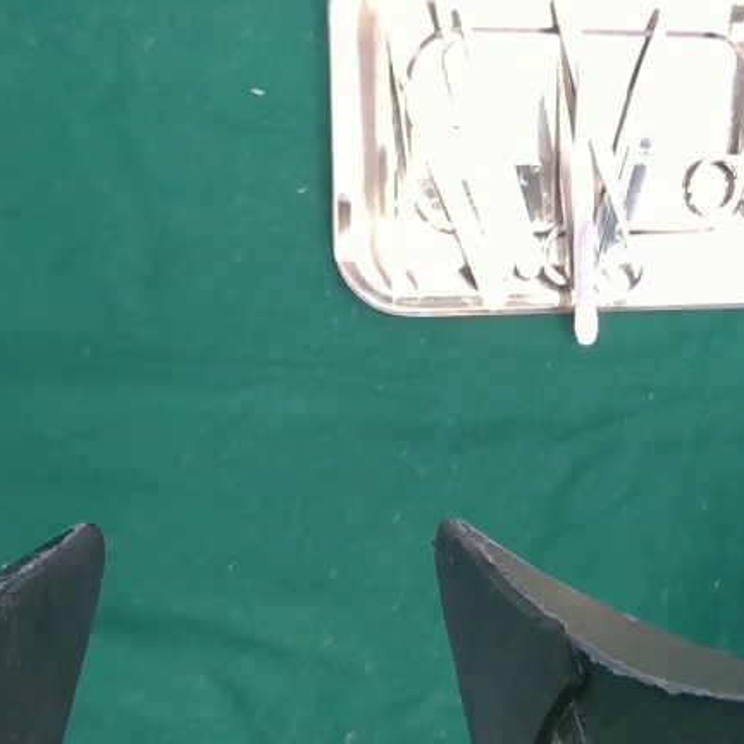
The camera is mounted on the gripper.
Question: Does the shiny steel tray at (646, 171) appear on the left or right relative to the tool tip?
Answer: Right

Question: In 3D, how far are the fingertips from the green cloth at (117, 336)? A rough figure will do.
Answer: Roughly 7 inches

Question: How far does the arm still need to advance before the fingertips are even with the shiny steel tray? A rough figure will do.
Answer: Roughly 9 inches

